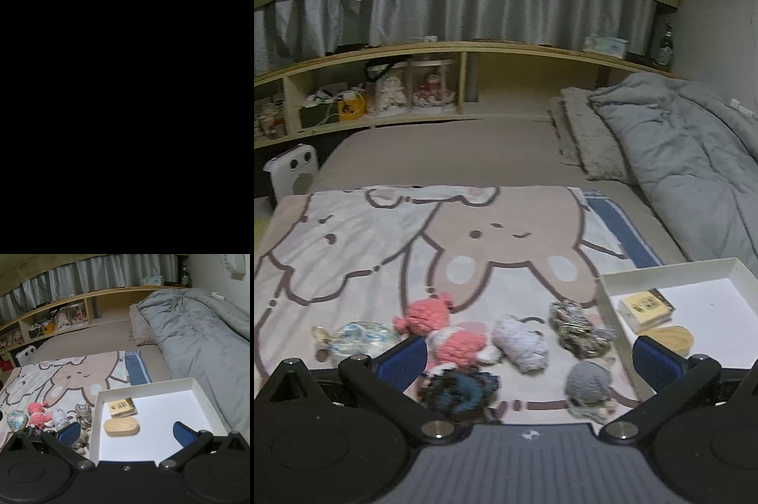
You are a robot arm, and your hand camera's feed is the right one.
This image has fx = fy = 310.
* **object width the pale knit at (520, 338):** 5.1 cm
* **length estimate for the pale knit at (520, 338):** 8.5 cm
